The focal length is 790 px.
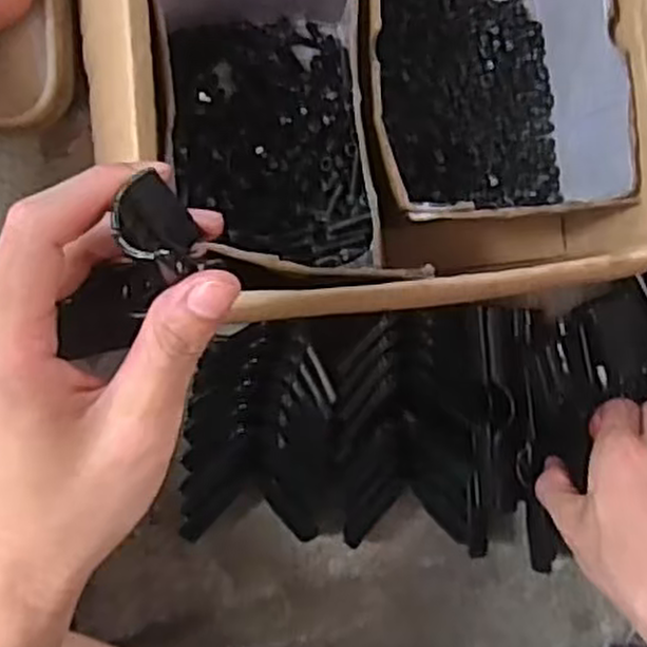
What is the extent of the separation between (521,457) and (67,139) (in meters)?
0.37

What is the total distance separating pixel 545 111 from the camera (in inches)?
21.42

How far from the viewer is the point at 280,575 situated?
0.55 m

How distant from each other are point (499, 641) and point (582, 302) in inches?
9.31

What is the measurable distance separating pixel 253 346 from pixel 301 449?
0.226 ft

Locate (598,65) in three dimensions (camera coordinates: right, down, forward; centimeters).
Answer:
(17.2, -16.0, 47.9)

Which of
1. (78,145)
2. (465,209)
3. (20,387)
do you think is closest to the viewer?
(20,387)

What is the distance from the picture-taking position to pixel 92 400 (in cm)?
25.8

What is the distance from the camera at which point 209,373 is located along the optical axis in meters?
0.48

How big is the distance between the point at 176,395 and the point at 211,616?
336 mm

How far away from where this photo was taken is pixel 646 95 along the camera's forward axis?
17.58 inches

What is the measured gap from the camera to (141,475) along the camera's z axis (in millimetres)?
260

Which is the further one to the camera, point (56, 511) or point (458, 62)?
point (458, 62)

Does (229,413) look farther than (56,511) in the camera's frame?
Yes

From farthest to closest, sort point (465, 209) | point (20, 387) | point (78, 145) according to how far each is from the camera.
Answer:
point (78, 145) > point (465, 209) > point (20, 387)

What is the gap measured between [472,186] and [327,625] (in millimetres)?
308

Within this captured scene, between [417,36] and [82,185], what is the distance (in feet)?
1.16

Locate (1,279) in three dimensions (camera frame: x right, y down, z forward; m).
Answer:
(-0.095, -0.013, 0.232)

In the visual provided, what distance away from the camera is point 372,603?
1.856 feet

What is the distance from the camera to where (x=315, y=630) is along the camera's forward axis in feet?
1.83

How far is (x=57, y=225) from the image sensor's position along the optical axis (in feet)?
0.77

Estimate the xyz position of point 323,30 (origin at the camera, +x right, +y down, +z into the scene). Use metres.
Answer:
(0.000, -0.204, 0.527)

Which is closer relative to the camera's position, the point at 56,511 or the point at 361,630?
the point at 56,511
